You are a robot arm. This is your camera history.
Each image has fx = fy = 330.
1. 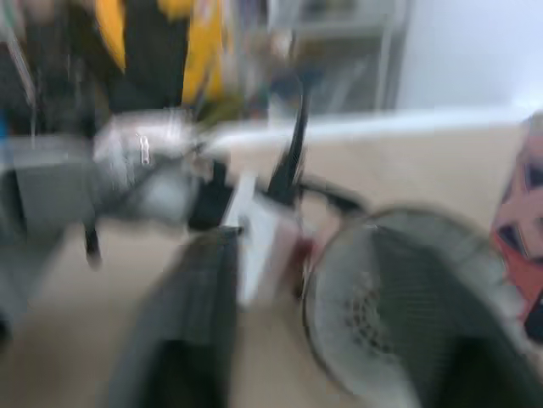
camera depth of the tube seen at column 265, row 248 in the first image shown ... 17.0 cm.
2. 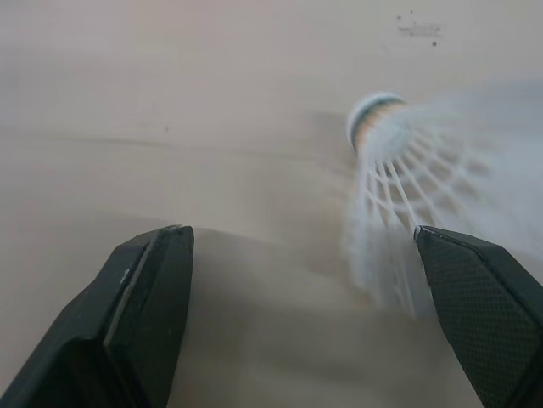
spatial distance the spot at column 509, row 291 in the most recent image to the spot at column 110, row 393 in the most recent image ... 7.4 cm.
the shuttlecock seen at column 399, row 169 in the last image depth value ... 11.7 cm.
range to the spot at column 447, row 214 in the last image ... 10.8 cm.
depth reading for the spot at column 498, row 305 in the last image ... 6.4 cm.
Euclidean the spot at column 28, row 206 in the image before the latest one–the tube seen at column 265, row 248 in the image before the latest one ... 16.9 cm.
